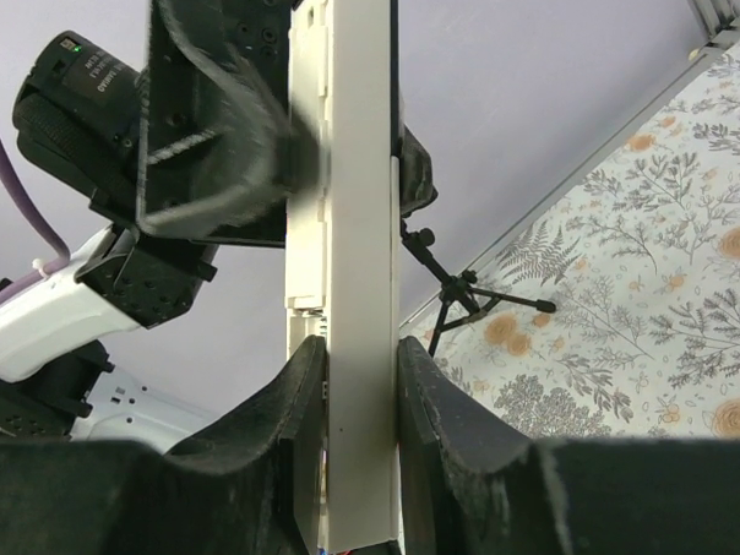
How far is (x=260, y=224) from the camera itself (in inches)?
7.73

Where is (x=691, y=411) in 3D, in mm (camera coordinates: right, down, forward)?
(271, 113, 444)

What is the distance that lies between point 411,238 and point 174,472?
0.600 m

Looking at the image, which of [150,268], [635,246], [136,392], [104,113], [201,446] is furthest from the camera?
[635,246]

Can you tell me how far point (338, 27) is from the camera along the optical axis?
0.437 feet

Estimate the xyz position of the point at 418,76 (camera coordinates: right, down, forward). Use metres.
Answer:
(0.064, -0.267, 0.707)

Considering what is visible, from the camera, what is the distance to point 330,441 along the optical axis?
12.3 centimetres

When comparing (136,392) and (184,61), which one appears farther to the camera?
(136,392)

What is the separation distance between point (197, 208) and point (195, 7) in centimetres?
7.0

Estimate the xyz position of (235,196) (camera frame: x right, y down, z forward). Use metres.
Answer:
(-0.037, -0.022, 0.147)

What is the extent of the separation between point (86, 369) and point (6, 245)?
1.146ft

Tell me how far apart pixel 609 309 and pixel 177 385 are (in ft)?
2.178

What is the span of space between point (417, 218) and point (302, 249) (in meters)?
0.678

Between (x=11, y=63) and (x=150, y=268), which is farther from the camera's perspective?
(x=11, y=63)

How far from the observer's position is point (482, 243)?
819 millimetres

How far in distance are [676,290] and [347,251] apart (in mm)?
497

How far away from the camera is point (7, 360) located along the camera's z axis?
41.1 centimetres

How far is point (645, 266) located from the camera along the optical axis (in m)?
0.564

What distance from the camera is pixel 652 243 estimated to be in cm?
57.7

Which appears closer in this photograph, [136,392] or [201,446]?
[201,446]

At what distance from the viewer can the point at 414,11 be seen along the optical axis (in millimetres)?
667

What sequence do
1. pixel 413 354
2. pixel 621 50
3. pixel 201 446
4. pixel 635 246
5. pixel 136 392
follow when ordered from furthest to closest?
pixel 621 50 > pixel 635 246 > pixel 136 392 > pixel 413 354 > pixel 201 446

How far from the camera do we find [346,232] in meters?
0.130
